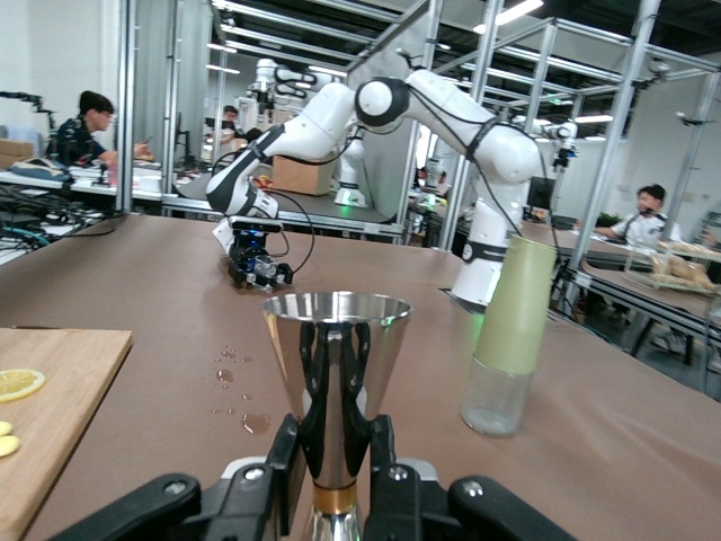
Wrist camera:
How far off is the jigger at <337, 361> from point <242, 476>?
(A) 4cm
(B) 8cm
A
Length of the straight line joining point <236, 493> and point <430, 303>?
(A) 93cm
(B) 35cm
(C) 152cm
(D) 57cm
A
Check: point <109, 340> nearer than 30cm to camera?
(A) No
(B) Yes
A
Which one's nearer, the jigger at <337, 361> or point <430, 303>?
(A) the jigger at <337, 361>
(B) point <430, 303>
A
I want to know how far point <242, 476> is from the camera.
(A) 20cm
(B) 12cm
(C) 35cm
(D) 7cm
B
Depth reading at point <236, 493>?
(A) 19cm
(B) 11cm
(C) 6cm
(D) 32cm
B
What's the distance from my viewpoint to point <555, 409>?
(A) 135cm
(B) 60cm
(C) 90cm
B
